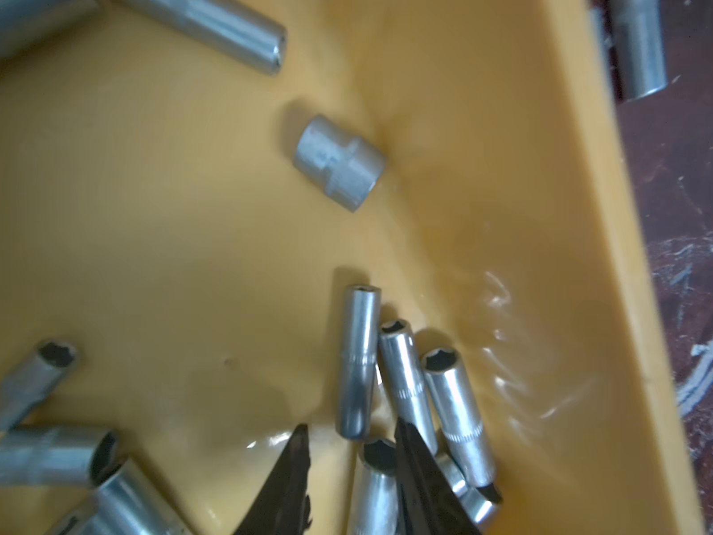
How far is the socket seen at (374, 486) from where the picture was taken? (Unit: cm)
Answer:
10 cm
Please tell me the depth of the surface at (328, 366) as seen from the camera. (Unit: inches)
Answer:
4 in
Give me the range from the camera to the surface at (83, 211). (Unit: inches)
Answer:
3 in
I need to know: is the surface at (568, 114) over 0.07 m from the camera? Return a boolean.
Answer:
false
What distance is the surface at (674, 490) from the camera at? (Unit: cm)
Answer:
5 cm
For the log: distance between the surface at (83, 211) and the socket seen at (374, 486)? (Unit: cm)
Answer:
12 cm
